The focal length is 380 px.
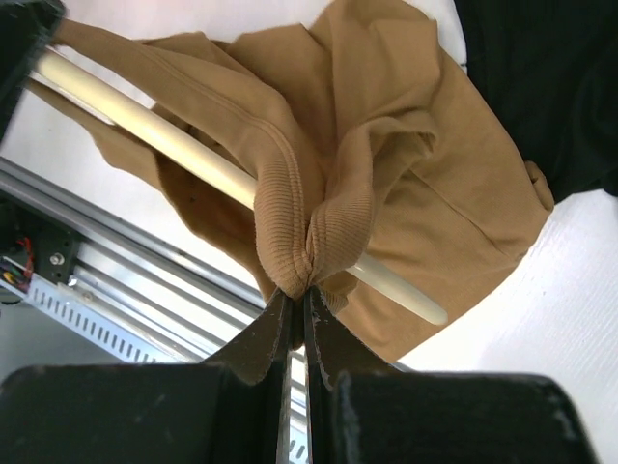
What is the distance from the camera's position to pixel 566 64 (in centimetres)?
24.3

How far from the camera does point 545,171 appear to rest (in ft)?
0.87

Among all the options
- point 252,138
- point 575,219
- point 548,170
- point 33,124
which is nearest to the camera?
point 252,138

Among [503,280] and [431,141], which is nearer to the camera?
[431,141]

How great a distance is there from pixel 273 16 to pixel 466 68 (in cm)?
16.9

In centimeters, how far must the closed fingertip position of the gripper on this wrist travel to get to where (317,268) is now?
1.7

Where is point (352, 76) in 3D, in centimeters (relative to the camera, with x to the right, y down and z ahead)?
(3.4, -12.2, 29.0)

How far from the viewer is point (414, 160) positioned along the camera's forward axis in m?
0.29

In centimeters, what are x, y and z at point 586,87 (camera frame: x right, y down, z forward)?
(16.9, -9.0, 22.8)

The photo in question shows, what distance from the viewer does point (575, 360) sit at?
0.31 m

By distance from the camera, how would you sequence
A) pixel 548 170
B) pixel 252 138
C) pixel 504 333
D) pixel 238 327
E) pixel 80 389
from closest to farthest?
1. pixel 80 389
2. pixel 252 138
3. pixel 548 170
4. pixel 504 333
5. pixel 238 327

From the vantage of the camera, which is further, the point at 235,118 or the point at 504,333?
the point at 504,333

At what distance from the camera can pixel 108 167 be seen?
40.1cm

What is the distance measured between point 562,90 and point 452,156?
0.260 feet

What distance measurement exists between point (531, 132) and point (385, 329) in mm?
193

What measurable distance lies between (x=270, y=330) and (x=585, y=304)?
31.3 cm

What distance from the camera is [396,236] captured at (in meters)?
0.31

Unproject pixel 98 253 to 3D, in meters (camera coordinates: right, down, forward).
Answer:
(-0.236, 0.021, 0.422)

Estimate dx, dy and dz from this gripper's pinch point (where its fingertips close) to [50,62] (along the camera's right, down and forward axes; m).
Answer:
(-0.113, -0.098, 0.021)

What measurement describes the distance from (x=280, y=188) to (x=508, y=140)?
20.0 centimetres

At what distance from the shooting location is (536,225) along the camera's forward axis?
0.26 metres

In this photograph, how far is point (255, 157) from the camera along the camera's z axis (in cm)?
17.1

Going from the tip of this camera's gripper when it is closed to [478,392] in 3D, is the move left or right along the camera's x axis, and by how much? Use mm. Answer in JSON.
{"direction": "right", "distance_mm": 18}

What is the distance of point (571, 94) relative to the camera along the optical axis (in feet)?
0.79

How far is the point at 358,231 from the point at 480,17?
220 millimetres

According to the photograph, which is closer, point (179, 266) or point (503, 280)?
point (503, 280)

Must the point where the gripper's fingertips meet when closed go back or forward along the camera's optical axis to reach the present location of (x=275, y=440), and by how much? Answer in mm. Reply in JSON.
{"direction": "back", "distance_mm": 89}
